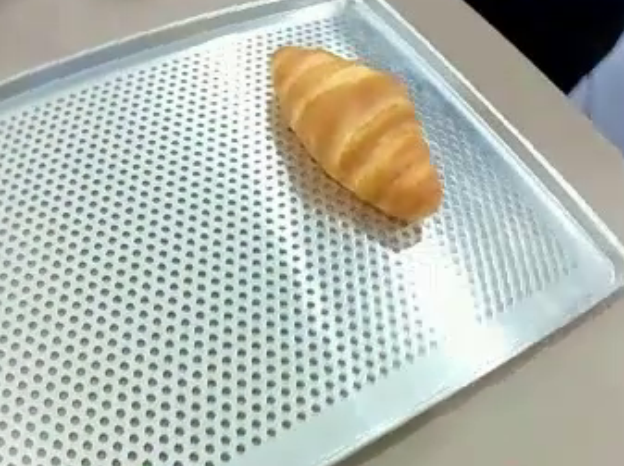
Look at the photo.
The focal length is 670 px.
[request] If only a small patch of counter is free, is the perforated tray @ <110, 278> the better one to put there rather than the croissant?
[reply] no
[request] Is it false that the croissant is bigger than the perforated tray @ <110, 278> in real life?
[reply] yes
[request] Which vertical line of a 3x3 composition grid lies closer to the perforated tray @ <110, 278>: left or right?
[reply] left
